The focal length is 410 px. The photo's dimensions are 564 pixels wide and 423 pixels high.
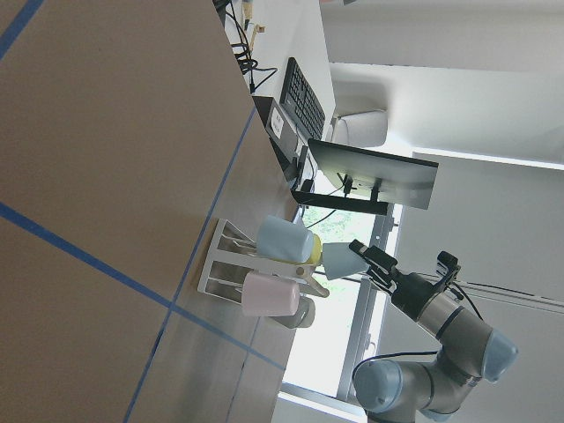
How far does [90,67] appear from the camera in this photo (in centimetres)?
41.0

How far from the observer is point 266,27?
39.72 inches

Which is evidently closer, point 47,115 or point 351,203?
point 47,115

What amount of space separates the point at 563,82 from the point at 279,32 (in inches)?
65.43

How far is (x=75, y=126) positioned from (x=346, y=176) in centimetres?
88.4

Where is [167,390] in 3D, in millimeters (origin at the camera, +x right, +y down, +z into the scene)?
(-182, 282, 652)

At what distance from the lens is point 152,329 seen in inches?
22.99

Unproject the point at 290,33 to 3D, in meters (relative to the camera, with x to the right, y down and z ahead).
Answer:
(0.022, -0.509, 1.153)

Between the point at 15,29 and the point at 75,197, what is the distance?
161 mm

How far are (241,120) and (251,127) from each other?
0.05 metres

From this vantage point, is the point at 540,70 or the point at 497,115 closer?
the point at 540,70

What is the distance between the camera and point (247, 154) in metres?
0.79

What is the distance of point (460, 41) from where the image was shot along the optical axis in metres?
2.13

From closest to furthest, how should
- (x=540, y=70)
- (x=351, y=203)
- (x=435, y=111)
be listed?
1. (x=351, y=203)
2. (x=540, y=70)
3. (x=435, y=111)

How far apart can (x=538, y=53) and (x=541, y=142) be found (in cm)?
62.9

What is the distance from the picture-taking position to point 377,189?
1222 millimetres

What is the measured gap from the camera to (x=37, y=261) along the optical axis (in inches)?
15.37

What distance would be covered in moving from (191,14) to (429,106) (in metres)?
2.13

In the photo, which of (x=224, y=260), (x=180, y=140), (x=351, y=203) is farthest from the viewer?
(x=351, y=203)

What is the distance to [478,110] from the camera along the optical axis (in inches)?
91.78

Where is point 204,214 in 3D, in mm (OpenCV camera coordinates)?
(-128, 1, 670)

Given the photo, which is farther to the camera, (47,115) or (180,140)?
(180,140)

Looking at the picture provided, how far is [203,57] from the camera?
59.3 centimetres
